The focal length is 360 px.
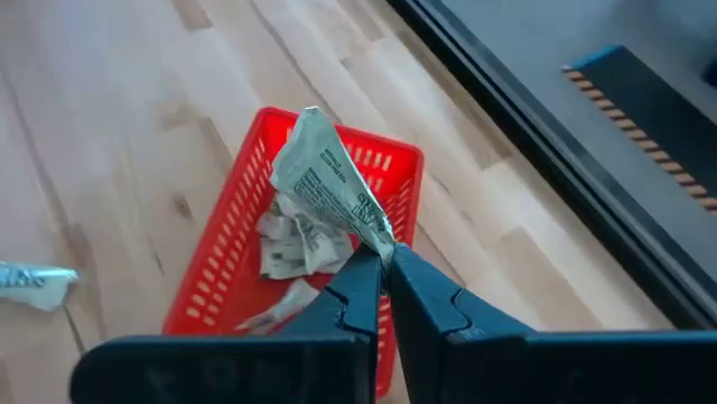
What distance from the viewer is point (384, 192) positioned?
0.278 metres

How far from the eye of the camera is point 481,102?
0.350 metres

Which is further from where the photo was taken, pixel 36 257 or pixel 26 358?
pixel 36 257

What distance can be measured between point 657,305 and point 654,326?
0.055 feet

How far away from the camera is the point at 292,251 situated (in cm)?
24.8

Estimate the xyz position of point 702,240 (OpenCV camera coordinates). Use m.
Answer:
(1.351, 0.160, 1.409)

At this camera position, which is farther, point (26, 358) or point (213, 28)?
point (213, 28)

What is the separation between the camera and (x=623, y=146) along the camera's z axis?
61.69 inches

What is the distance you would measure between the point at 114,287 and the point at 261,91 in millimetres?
187

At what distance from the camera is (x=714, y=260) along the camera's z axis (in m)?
1.371

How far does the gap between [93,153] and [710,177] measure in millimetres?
2132

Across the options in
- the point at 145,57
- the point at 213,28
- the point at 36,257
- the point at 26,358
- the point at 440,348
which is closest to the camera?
the point at 440,348

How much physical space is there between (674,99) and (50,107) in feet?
7.681

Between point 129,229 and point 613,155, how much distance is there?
180.5cm

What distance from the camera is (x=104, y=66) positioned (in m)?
0.301

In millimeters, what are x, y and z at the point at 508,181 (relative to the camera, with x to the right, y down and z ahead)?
(132, -16, 316)

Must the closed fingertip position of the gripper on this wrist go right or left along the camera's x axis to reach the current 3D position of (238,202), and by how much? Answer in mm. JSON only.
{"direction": "left", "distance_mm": 83}

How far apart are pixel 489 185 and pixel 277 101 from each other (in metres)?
0.195

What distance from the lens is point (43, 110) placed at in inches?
10.78

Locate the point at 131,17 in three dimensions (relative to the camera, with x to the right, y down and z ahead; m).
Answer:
(-0.206, -0.166, 0.330)

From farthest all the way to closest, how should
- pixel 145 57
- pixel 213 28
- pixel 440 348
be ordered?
1. pixel 213 28
2. pixel 145 57
3. pixel 440 348

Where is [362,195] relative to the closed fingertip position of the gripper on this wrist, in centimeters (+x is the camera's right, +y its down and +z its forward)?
(-0.9, -2.0, -0.6)

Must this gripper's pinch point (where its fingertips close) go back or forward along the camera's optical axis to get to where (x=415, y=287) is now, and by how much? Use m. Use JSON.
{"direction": "back", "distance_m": 0.031}

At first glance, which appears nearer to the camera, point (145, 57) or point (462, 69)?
point (145, 57)

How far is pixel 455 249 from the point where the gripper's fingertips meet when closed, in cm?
18.3

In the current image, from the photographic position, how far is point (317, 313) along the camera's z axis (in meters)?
0.065

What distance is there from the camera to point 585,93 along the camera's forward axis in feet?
5.447
